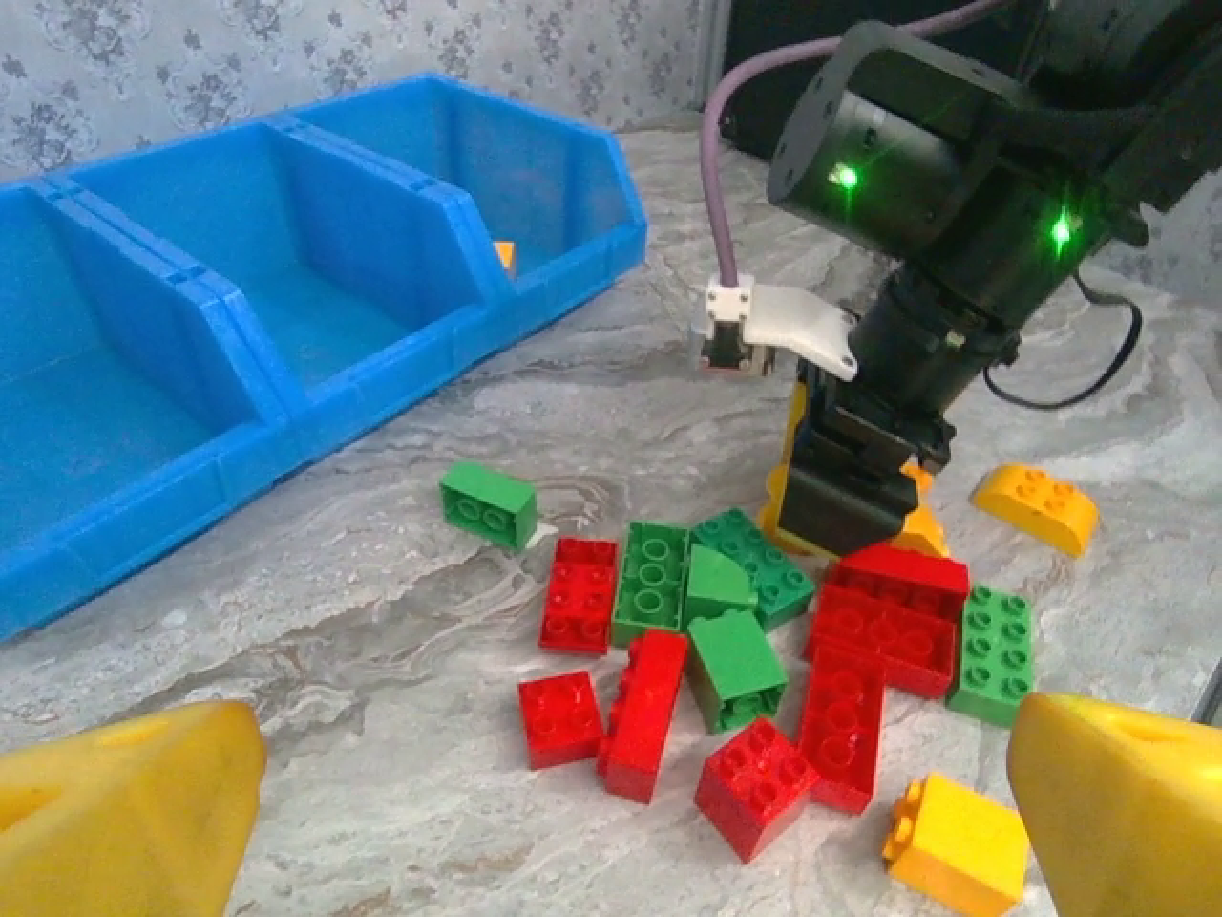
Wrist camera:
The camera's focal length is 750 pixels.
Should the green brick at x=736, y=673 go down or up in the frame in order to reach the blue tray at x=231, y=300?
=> up
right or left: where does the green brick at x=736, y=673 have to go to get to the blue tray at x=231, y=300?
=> left
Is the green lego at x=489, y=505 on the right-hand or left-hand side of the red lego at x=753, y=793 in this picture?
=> left
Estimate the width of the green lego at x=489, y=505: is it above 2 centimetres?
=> yes
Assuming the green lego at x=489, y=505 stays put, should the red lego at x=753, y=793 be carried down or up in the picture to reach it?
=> up
